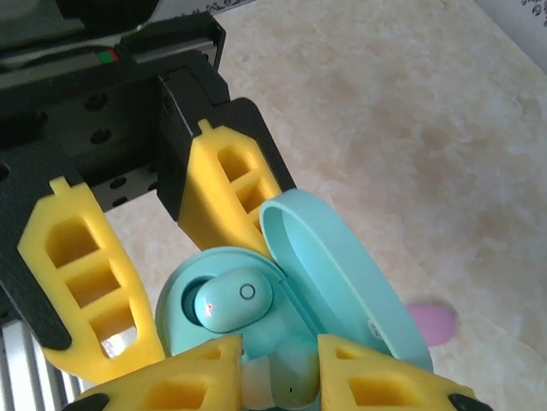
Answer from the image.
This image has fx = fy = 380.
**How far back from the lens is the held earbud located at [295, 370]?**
Estimated at 84 millimetres.

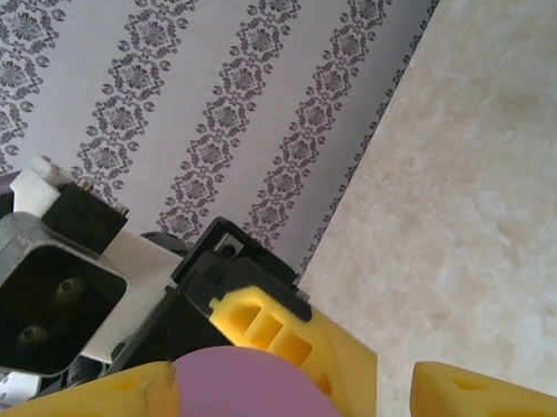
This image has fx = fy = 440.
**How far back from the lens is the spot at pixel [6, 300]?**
Estimated at 128 millimetres.

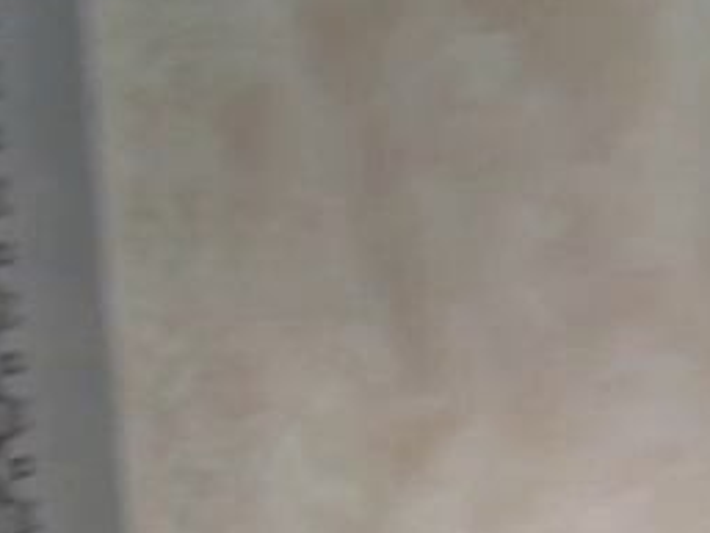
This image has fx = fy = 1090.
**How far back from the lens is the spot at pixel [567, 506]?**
Estimated at 222 millimetres.

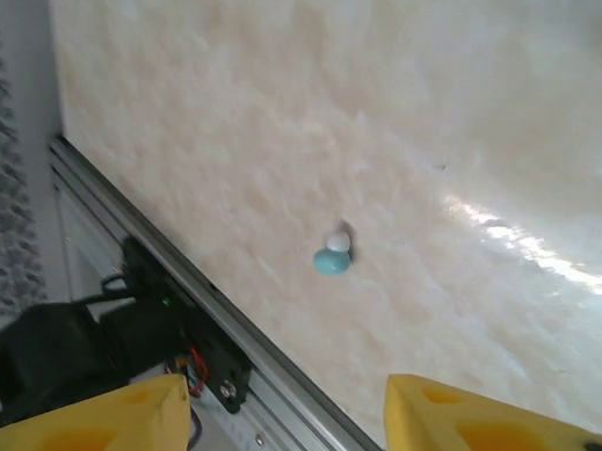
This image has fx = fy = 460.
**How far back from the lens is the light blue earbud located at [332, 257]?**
Estimated at 240 millimetres.

